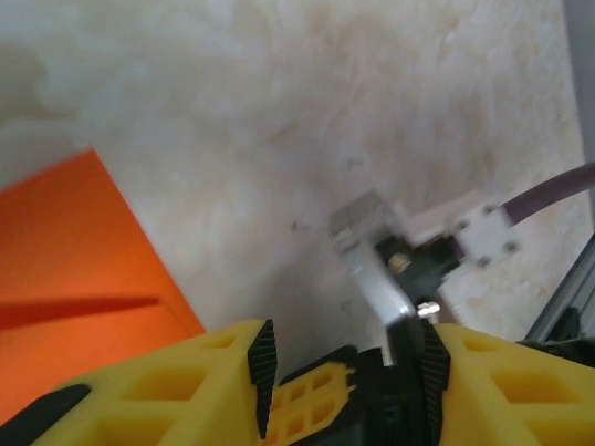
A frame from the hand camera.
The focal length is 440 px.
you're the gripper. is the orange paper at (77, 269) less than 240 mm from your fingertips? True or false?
True.
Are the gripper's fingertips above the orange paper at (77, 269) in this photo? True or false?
False.
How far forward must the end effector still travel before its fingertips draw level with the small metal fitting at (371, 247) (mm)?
50 mm.
